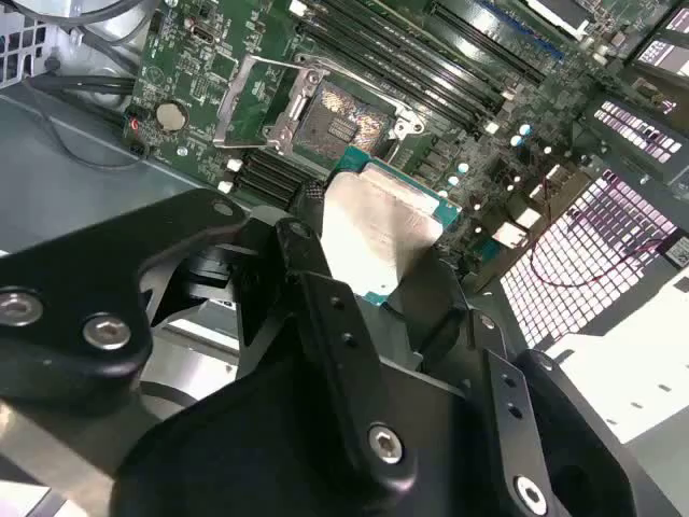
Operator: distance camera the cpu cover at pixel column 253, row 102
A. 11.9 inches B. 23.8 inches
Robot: A
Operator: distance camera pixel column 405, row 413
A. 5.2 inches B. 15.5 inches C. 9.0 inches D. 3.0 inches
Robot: D
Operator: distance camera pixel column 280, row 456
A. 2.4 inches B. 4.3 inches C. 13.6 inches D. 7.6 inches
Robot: A
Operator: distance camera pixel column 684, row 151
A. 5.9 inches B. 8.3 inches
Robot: B
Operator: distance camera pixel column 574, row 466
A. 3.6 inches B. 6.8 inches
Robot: A
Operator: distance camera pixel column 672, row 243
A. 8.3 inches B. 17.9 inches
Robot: A
